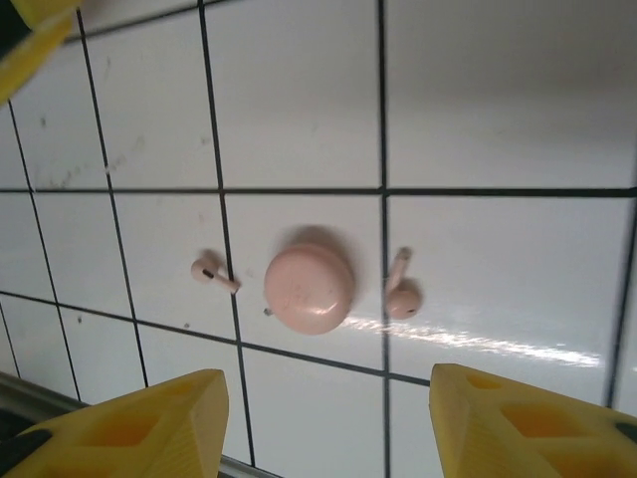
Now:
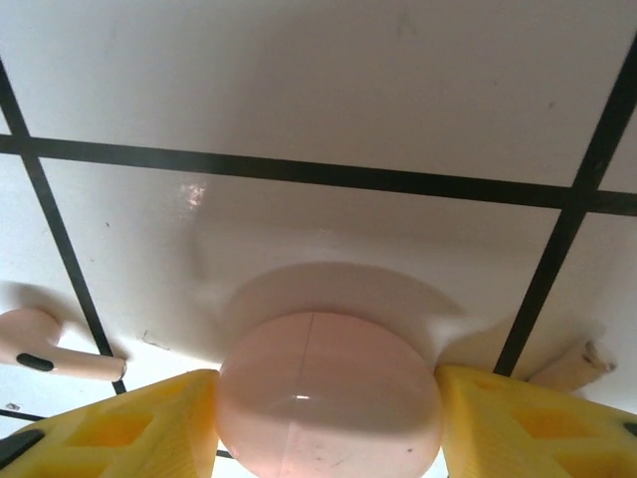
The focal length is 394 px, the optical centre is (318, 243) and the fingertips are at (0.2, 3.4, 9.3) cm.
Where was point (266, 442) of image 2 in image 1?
[280, 287]
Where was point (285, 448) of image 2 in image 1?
[287, 290]
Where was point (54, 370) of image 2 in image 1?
[213, 279]
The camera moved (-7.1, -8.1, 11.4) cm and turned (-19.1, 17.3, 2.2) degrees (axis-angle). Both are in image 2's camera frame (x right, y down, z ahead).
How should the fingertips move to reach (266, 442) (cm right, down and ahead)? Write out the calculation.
Match in image 1: (280, 287)
Lens distortion: small
Without the rotation = (280, 287) rotated by (19.1, -17.3, -2.2) degrees = (148, 155)
Disparity in y = 155 − 442 = -287 px
Pixels from centre = 155 − 243 = -88 px
Depth = (focal length × move down − pixels from centre × move ahead) ÷ disparity = (394 × (-8.1) − (-88) × 11.4) ÷ (-287) = (-3191.4 − (-1003.2)) ÷ (-287) = -2188.2 ÷ (-287) = 7.6 cm
Right of the camera = (x − centre x) × depth ÷ focal length = (266 − 318) × 7.6 ÷ 394 = -1.0 cm
Down from the camera = (y − centre y) × depth ÷ focal length = (442 − 243) × 7.6 ÷ 394 = 3.8 cm
Offset = (right, down, depth) − fingertips = (-1.0, 3.8, 7.6) − (0.2, 3.4, 9.3) = (-1.2, 0.4, -1.7) cm
Between the fingers? yes
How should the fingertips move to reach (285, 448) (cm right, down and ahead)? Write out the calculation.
Match in image 1: (287, 290)
Lens distortion: small
Without the rotation = (287, 290) rotated by (19.1, -17.3, -2.2) degrees = (157, 158)
Disparity in y = 158 − 448 = -290 px
Pixels from centre = 158 − 243 = -85 px
Depth = (focal length × move down − pixels from centre × move ahead) ÷ disparity = (394 × (-8.1) − (-85) × 11.4) ÷ (-290) = (-3191.4 − (-969)) ÷ (-290) = -2222.4 ÷ (-290) = 7.7 cm
Right of the camera = (x − centre x) × depth ÷ focal length = (285 − 318) × 7.7 ÷ 394 = -0.6 cm
Down from the camera = (y − centre y) × depth ÷ focal length = (448 − 243) × 7.7 ÷ 394 = 4.0 cm
Offset = (right, down, depth) − fingertips = (-0.6, 4.0, 7.7) − (0.2, 3.4, 9.3) = (-0.8, 0.6, -1.6) cm
Between the fingers? yes
